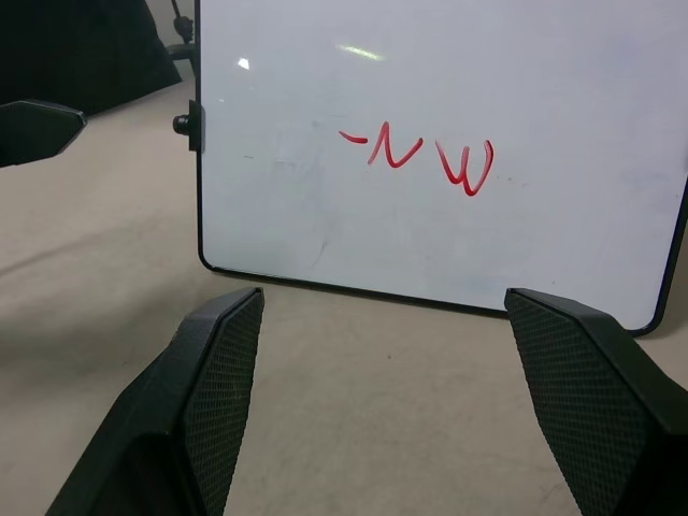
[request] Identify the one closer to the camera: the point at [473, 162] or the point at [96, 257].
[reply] That would be the point at [473, 162].
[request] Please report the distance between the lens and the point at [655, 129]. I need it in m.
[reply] The camera is 0.211m from the point at [655, 129].
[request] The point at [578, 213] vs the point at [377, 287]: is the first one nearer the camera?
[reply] Yep
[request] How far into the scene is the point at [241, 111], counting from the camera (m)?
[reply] About 0.268m from the camera.
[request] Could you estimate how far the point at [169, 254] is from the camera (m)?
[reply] Roughly 0.317m.
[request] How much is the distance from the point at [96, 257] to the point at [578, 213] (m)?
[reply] Roughly 0.329m in a straight line.
